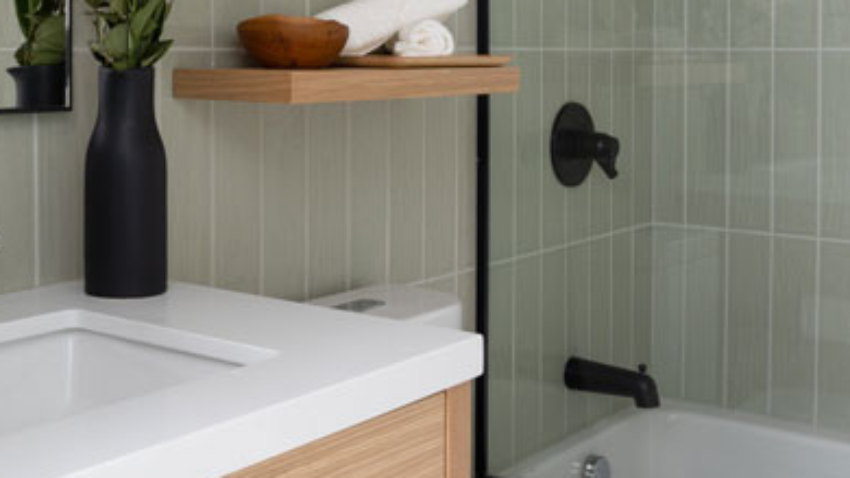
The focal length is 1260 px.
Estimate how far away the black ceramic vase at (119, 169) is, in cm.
135.7
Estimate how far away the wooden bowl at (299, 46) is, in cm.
159.6
